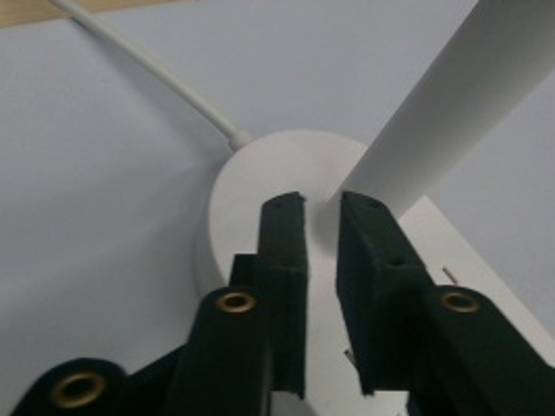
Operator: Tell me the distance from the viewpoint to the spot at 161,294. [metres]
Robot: 0.17
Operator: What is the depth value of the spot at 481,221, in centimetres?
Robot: 24
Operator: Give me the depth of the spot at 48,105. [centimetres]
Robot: 19
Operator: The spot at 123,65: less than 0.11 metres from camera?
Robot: no
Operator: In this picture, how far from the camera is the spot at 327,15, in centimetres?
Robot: 30
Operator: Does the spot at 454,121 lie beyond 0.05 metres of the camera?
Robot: yes
